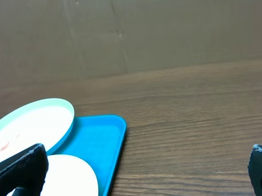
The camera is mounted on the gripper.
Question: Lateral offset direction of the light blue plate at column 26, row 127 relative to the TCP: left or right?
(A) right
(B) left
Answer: B

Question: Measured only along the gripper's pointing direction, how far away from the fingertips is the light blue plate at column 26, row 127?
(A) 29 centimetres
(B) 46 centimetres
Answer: A

